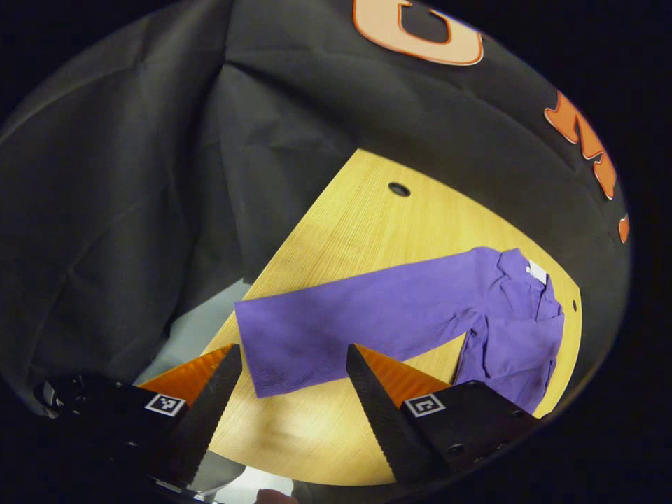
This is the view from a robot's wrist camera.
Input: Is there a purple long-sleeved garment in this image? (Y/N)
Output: Y.
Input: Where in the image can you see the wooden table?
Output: column 365, row 217
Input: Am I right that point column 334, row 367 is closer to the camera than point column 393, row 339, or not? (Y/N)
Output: Y.
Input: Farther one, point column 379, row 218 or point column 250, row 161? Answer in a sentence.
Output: Point column 250, row 161 is the farther one.
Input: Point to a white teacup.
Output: The camera can't see the white teacup from here.
